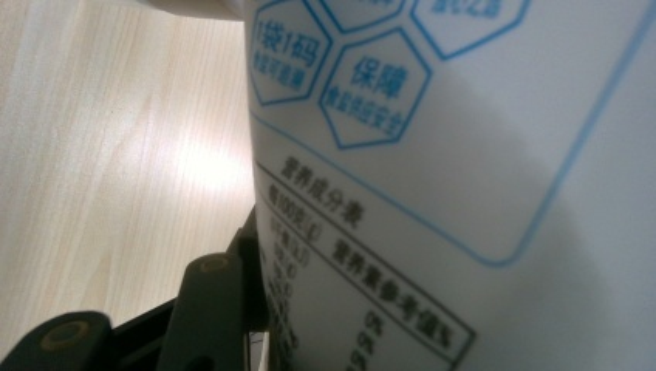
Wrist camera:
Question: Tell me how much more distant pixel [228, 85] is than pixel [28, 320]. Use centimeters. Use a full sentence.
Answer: Taking pixel [28, 320] as the reference, pixel [228, 85] is farther away by 14.8 cm.

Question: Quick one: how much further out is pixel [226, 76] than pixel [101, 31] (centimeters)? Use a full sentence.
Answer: Pixel [226, 76] is farther from the camera than pixel [101, 31] by 12.9 cm.

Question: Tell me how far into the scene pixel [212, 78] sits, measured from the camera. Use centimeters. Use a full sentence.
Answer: The camera sees pixel [212, 78] at a depth of 25.1 cm.

